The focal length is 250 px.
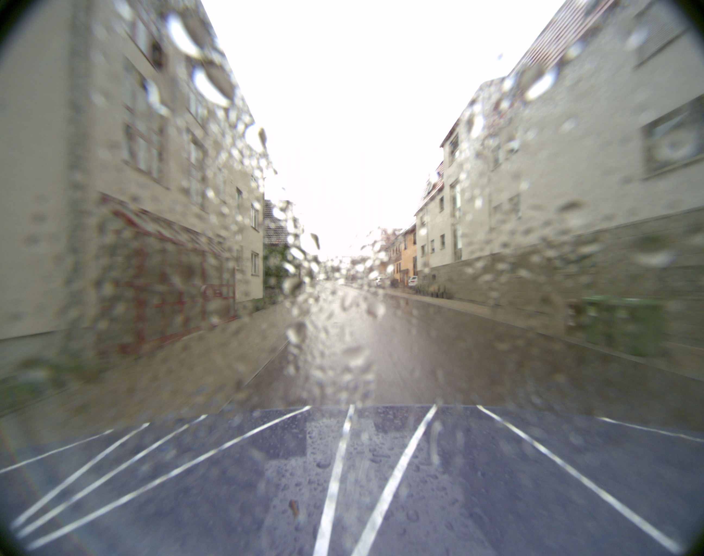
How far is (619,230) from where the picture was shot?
6.54 meters

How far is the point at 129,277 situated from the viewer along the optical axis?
14.3ft

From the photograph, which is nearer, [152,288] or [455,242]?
[152,288]

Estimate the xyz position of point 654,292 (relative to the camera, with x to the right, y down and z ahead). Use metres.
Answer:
(7.12, 0.27, 5.85)

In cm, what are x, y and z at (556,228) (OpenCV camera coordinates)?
(697, -178, 849)

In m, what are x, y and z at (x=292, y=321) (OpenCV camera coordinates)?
(-2.39, 1.60, 9.73)

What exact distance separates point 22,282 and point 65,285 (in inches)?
19.0

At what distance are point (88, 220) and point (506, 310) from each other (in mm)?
13744

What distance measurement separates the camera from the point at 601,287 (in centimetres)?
704

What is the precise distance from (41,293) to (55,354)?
102cm

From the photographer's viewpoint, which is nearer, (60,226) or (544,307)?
(60,226)

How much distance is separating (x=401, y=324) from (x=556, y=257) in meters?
5.81

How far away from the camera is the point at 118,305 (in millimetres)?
4337

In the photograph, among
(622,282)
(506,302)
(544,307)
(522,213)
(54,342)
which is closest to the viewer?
(54,342)

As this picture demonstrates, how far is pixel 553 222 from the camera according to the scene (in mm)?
8594

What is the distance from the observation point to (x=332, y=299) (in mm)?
19368

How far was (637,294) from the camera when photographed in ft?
20.2

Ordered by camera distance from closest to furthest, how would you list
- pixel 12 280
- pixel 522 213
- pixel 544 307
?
pixel 12 280, pixel 544 307, pixel 522 213

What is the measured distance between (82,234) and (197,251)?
2.40m

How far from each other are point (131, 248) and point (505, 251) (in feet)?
42.0

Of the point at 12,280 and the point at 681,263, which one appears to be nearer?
the point at 12,280

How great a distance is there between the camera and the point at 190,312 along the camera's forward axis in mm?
6098

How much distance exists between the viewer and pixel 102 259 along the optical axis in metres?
4.33
